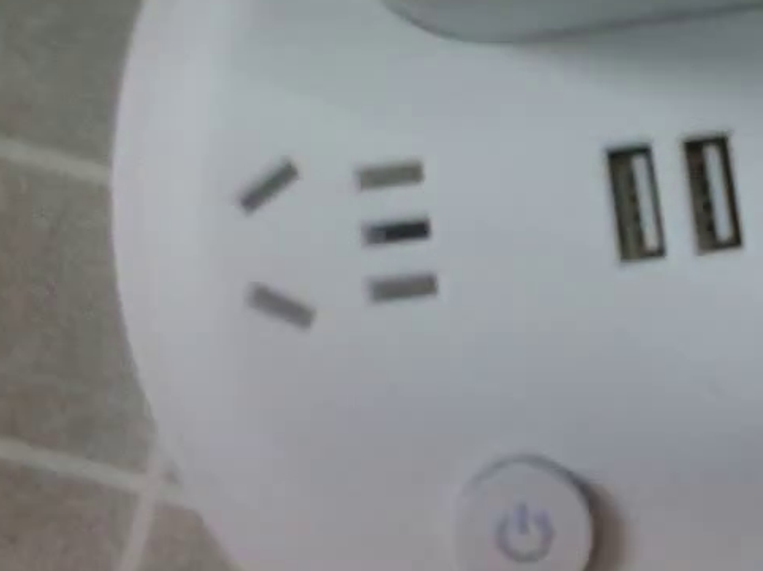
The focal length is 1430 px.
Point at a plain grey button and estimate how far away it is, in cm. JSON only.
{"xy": [524, 513], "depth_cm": 15.5}
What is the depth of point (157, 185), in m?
0.165
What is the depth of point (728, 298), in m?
0.156
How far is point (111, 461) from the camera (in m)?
0.190
